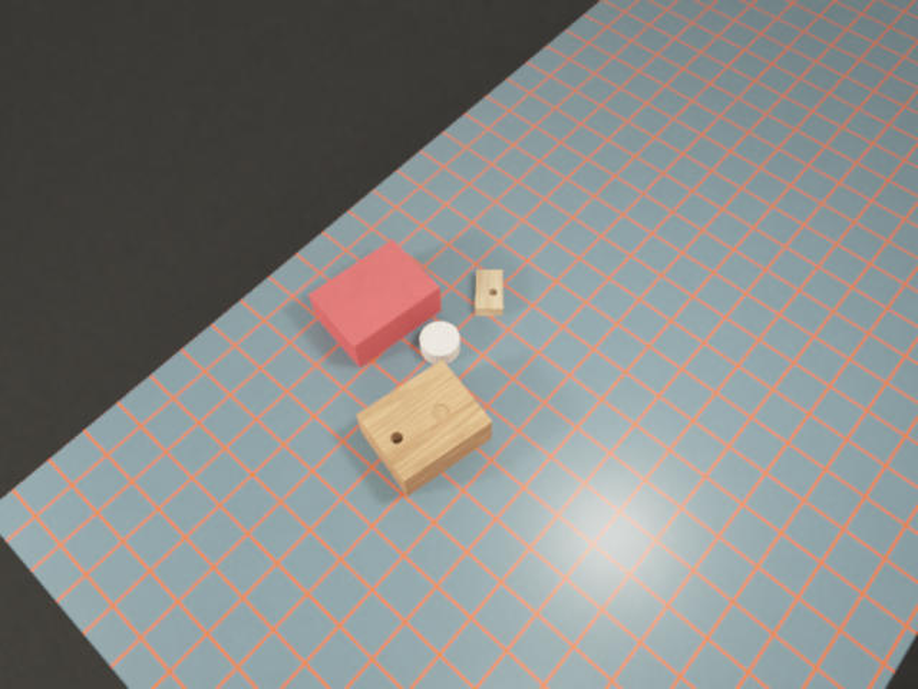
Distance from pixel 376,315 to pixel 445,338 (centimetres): 9
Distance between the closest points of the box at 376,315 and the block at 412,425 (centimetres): 8
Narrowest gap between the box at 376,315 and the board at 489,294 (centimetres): 5
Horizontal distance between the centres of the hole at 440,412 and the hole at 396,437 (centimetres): 6
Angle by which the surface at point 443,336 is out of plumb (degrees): 90
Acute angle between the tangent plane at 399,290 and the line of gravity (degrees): 90
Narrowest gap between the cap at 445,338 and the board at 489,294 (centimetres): 4
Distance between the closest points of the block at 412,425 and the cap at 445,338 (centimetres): 2
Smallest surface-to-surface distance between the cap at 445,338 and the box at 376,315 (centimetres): 2
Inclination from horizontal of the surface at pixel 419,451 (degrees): 0
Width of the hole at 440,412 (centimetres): 2
